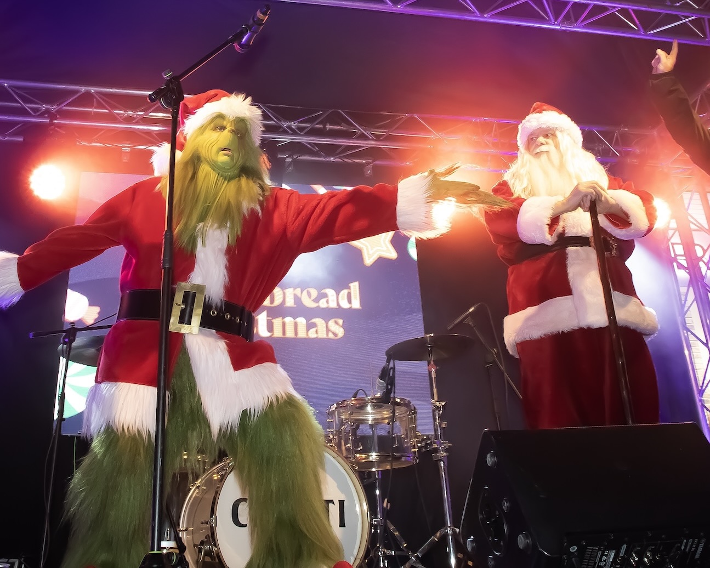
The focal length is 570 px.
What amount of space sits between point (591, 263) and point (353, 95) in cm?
256

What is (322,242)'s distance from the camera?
2.10 meters

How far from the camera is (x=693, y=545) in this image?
1.44 meters

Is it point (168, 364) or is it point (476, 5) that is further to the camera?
point (476, 5)

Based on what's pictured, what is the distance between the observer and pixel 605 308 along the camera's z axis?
100 inches

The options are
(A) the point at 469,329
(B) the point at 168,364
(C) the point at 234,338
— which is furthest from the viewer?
(A) the point at 469,329

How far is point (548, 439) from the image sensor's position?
1605mm

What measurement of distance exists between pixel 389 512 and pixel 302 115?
10.2ft

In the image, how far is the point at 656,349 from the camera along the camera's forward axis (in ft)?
16.1

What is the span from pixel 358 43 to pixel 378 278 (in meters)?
1.72

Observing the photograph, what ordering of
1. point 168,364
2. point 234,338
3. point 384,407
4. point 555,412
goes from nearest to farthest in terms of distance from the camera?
point 168,364 → point 234,338 → point 555,412 → point 384,407

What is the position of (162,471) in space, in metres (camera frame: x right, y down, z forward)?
(-0.48, 0.47, 1.42)

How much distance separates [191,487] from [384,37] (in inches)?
126

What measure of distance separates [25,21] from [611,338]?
12.6ft

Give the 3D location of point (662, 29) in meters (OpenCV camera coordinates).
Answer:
(2.16, -1.79, 4.03)

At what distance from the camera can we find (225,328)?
6.04ft

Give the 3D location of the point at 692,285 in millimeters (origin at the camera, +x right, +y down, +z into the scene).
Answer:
(2909, 12, 4930)

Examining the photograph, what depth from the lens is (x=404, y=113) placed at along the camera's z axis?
4.69 meters

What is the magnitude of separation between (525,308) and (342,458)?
114 cm

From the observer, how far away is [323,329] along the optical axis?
4.25 meters

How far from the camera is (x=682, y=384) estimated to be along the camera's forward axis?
4.77 metres

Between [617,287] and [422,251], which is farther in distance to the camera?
[422,251]

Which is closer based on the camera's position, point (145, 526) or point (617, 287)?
point (145, 526)
